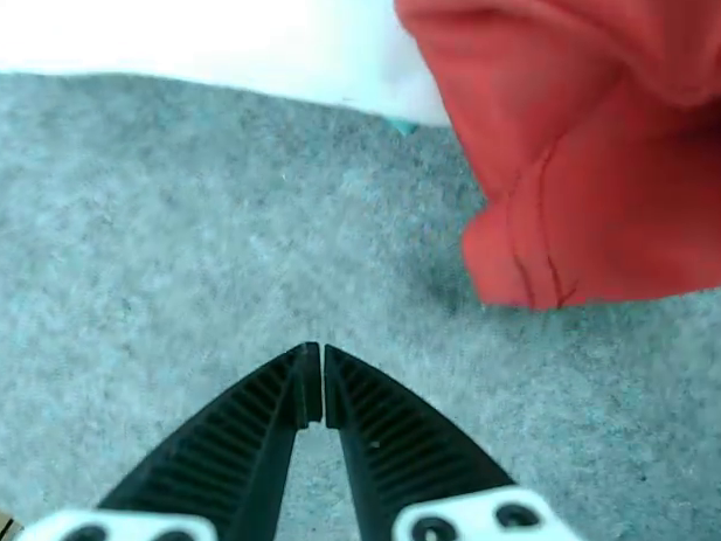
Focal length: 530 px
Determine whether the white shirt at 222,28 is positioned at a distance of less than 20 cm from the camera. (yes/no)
yes

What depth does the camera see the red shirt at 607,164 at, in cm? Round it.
11 cm

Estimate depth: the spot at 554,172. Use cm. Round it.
11 cm

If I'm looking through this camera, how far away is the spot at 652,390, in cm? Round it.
19 cm

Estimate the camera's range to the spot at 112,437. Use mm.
193 mm

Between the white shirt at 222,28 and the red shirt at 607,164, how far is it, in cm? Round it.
10 cm

